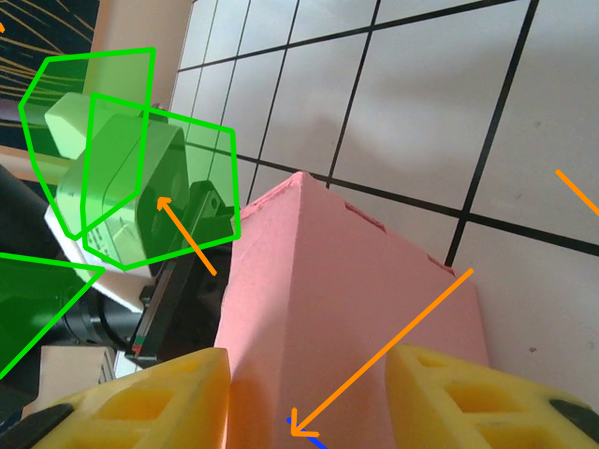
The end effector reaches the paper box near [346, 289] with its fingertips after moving 0.011 m to the right, 0.011 m up and 0.017 m forward.
